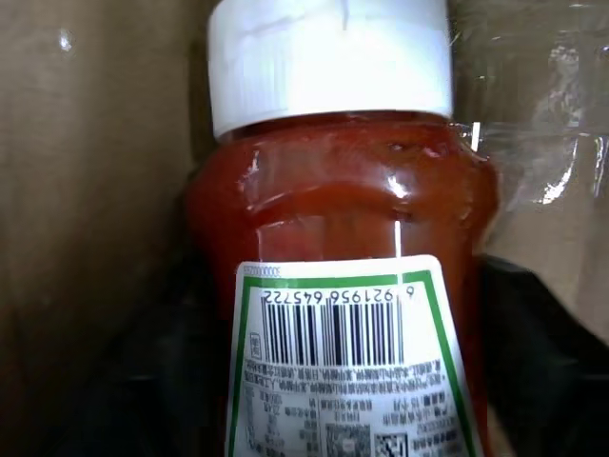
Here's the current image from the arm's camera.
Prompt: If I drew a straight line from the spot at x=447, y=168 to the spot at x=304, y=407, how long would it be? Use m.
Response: 0.048 m

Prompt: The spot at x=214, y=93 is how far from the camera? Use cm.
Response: 7.2 cm

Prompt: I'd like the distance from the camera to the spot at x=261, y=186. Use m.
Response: 0.065 m

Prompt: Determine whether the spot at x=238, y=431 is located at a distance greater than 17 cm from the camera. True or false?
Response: false

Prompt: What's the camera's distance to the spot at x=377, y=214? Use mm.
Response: 62 mm

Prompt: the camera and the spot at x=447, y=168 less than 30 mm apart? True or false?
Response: false

